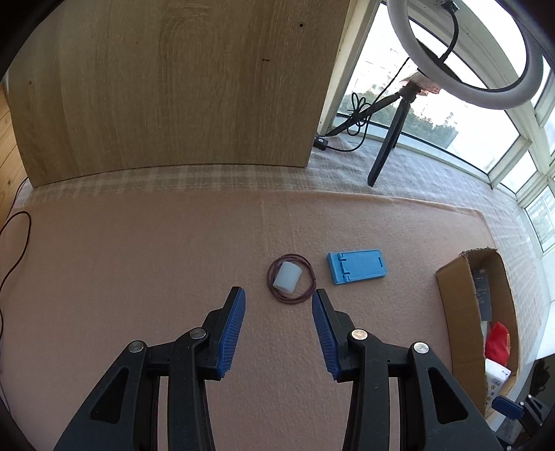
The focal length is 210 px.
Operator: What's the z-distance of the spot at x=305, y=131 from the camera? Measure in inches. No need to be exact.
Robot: The spot at x=305, y=131 is at a depth of 10 inches.
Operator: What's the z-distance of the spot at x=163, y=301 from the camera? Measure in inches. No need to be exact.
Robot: The spot at x=163, y=301 is at a depth of 7 inches.
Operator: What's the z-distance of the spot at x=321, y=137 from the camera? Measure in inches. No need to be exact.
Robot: The spot at x=321, y=137 is at a depth of 14 inches.
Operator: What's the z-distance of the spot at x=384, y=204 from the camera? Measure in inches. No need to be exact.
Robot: The spot at x=384, y=204 is at a depth of 12 inches.
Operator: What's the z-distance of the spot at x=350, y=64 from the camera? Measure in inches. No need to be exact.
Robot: The spot at x=350, y=64 is at a depth of 10 inches.
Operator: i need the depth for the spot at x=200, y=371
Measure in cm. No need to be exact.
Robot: The range from the camera to the spot at x=200, y=371 is 6 centimeters.
